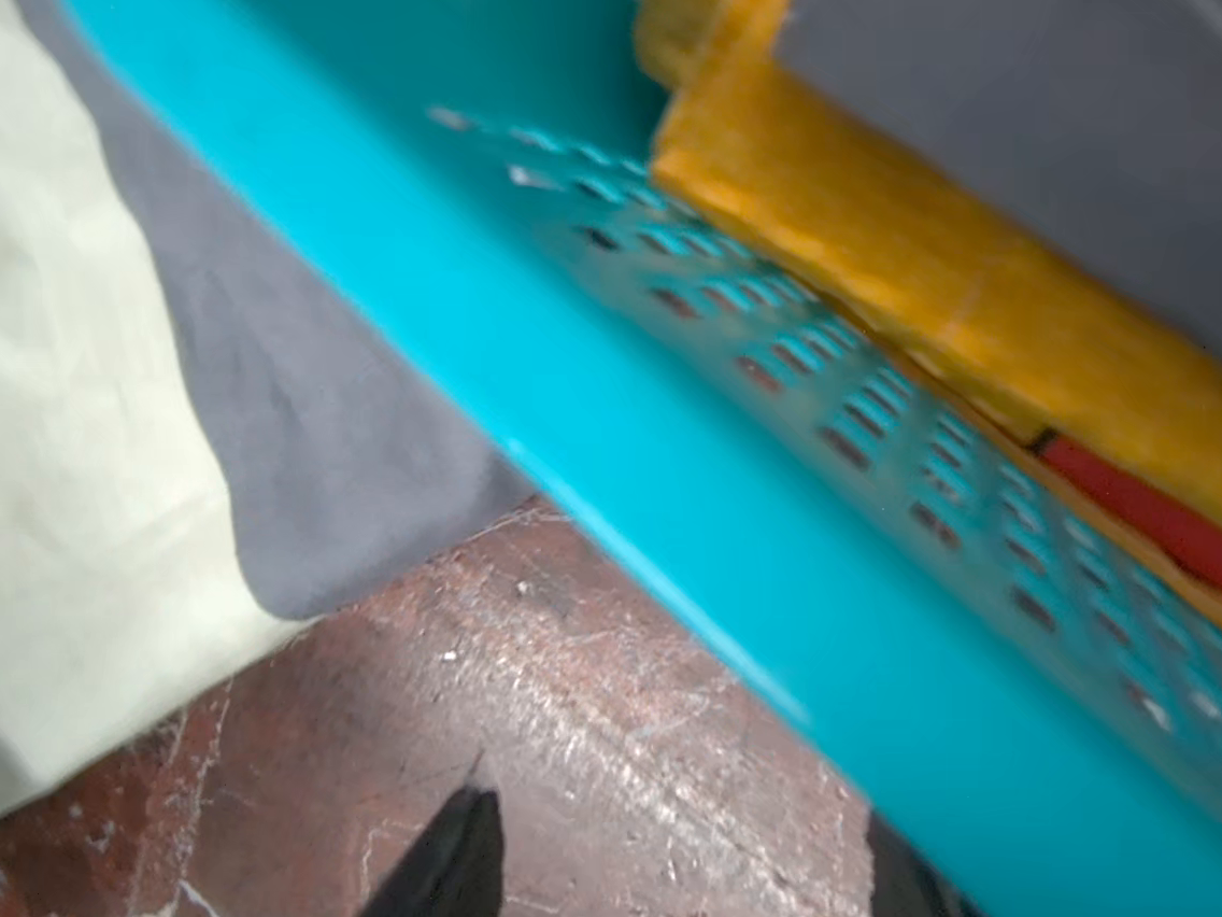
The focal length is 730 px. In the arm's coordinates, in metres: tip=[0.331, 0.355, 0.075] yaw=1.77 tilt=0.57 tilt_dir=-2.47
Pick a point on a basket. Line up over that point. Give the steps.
Basket: pixel (700, 389)
Where the gripper would land: (773, 664)
Offset right in the picture ≈ 0.011 m (measured parallel to the ground, though from here the point appears left of the landing spot)
Offset up in the picture ≈ 0.050 m
Picture right, in the arm's axes = (cos(yaw), sin(yaw)) = (cos(1.77), sin(1.77)) = (-0.198, 0.980)
Picture up, in the arm's axes = (-sin(yaw), cos(yaw)) = (-0.980, -0.198)
Move = offset right * picture right + offset up * picture up = 0.011 * (-0.198, 0.980) + 0.050 * (-0.980, -0.198) = (-0.051, 0.001) m
Goal = tip + move = (0.331, 0.355) + (-0.051, 0.001) = (0.280, 0.356) m
Length of the move = sqrt((-0.051)^2 + 0.001^2) = 0.051 m
Lined up before the move (within 0.02 m)? 0.051 >= 0.02, so no
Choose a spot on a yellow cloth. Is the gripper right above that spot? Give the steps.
Yellow cloth: pixel (974, 299)
Where the gripper would land: (773, 664)
Offset right in the picture ≈ 0.036 m
Offset up in the picture ≈ 0.064 m
Picture right, in the arm's axes = (cos(yaw), sin(yaw)) = (cos(1.77), sin(1.77)) = (-0.198, 0.980)
Picture up, in the arm's axes = (-sin(yaw), cos(yaw)) = (-0.980, -0.198)
Move = offset right * picture right + offset up * picture up = 0.036 * (-0.198, 0.980) + 0.064 * (-0.980, -0.198) = (-0.070, 0.023) m
Goal = tip + move = (0.331, 0.355) + (-0.070, 0.023) = (0.261, 0.378) m
Length of the move = sqrt((-0.070)^2 + 0.023^2) = 0.074 m
Lined up (within 0.02 m)? 0.074 >= 0.02, so no
